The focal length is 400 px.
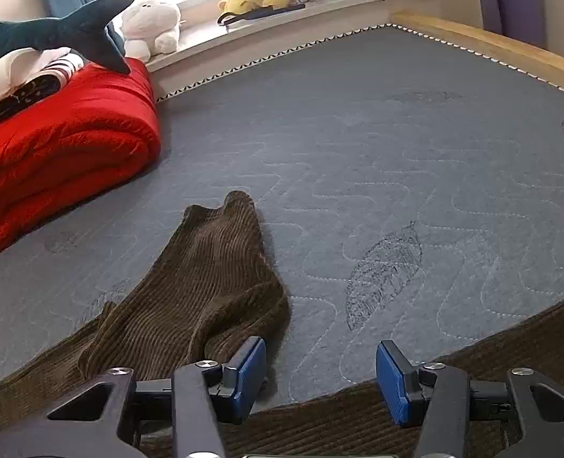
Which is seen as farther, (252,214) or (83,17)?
(83,17)

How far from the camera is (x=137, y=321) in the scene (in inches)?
18.60

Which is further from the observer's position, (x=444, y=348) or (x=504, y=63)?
(x=504, y=63)

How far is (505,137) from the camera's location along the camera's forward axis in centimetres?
58.7

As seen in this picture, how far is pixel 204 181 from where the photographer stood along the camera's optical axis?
0.772m

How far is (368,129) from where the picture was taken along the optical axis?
733mm

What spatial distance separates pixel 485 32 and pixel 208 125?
81.5cm

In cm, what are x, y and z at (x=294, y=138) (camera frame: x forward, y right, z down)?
(79.2, 2.4, -18.3)

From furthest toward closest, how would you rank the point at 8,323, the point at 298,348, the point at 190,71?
the point at 190,71, the point at 8,323, the point at 298,348

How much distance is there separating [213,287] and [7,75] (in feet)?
2.766

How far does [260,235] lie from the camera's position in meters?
0.541

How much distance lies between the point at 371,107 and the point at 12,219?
0.926 meters

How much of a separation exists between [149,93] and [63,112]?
332 millimetres

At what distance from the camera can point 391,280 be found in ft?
1.461

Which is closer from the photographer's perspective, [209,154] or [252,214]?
[252,214]

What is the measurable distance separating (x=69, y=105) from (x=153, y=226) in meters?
0.412

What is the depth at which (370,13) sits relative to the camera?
1.302 m

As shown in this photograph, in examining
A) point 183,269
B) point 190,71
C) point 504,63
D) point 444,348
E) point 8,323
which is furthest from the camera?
point 190,71

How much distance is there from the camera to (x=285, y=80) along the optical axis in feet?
3.643

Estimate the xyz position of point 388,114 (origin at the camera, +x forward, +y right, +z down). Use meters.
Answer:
(0.763, 0.210, -0.234)

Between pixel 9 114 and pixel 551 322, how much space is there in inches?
46.57

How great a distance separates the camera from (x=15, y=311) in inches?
25.69

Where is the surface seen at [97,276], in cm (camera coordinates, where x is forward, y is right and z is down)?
(64.2, -32.3, 7.8)
